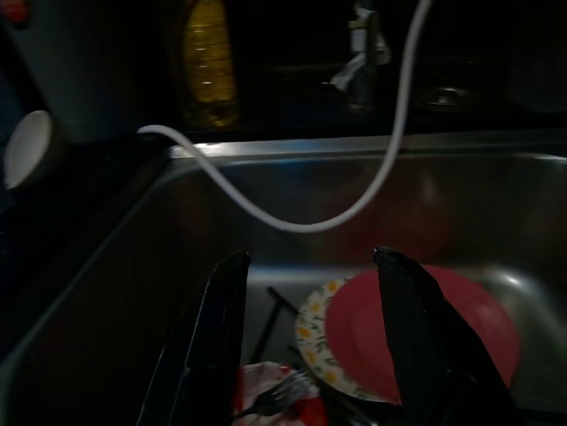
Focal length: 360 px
The fork near (274,395) is it farther from camera than the dark utensil near (275,315)? (Y/N)

N

Less than 10 inches from the camera: is that where the spot at (275,258) is? (Y/N)

N

Is the spot at (332,264) more than 50 inches from where the picture was taken? (Y/N)

N

How far back from the lens is the spot at (400,156)?

About 16.6 inches

